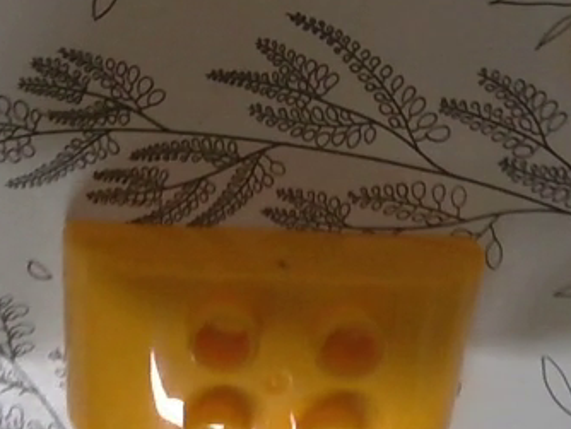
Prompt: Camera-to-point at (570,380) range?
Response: ~12 centimetres.

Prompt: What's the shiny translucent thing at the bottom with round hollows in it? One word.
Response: Brick

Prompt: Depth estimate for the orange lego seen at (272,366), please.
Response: ~9 centimetres.

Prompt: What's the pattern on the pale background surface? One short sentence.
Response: It has dark line drawings of branches with small rounded leaves.

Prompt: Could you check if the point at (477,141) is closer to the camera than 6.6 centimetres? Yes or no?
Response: No.

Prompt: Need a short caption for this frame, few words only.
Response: Yellow brick on leafy-print surface

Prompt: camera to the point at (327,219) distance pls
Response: ~11 centimetres.

